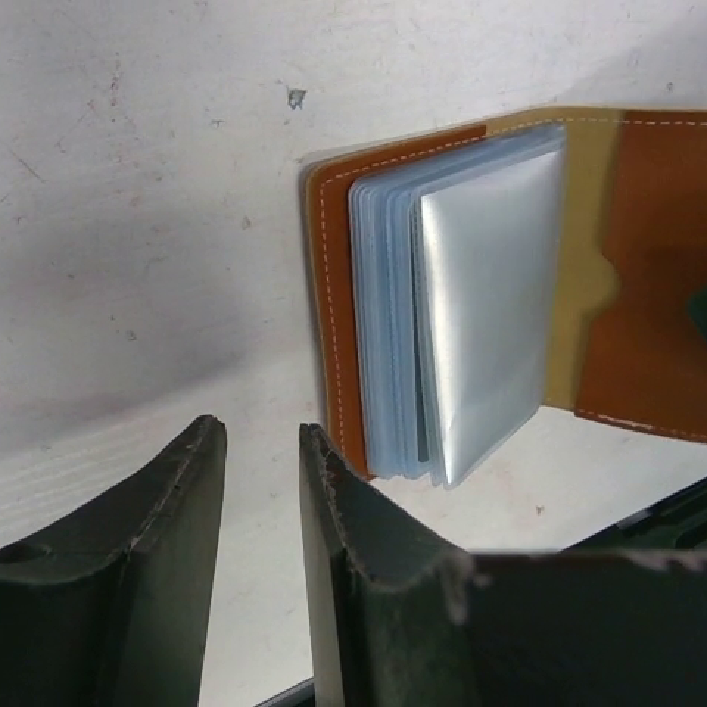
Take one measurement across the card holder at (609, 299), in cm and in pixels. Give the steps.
Actual span ≈ 10.0 cm
Opposite edges: (599, 109), (616, 424)
Span in the image = √((616 - 599)² + (424 - 109)²) = 315 px
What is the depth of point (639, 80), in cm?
19.4
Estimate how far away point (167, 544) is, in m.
0.08
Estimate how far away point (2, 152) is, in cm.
12.8
